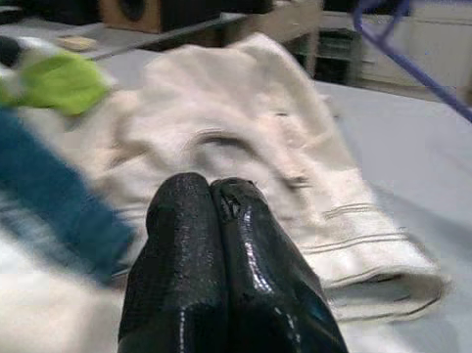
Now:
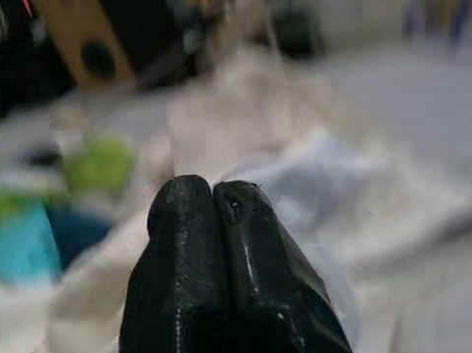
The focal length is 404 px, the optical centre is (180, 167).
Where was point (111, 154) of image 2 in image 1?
[83, 78]
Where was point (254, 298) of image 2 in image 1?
on the gripper
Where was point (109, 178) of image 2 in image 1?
[71, 102]
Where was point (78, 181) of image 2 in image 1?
[38, 92]
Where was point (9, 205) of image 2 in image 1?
out of view
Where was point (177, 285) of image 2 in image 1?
on the gripper
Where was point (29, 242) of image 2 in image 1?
out of view
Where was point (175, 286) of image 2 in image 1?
on the gripper
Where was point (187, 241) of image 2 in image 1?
on the gripper
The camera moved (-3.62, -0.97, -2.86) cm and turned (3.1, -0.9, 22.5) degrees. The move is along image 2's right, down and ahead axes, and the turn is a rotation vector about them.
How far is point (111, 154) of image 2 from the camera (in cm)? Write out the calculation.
Match in image 1: (83, 78)
Lens distortion: small
Without the rotation = (83, 78) rotated by (-3.1, 0.9, -22.5) degrees = (68, 142)
Disparity in x = 68 - 111 = -43 px
Pixels from centre = 68 - 180 = -112 px
Depth = (focal length × move right - pixels from centre × move ahead) / disparity = (404 × (-3.62) - (-112) × (-2.86)) / (-43) = (-1462.48 - 320.32) / (-43) = -1782.8 / (-43) = 41.5 cm
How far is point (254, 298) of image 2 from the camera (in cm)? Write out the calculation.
Match in image 1: it moves with the camera, so can't triangulate
Estimated depth ≈ 6.0 cm
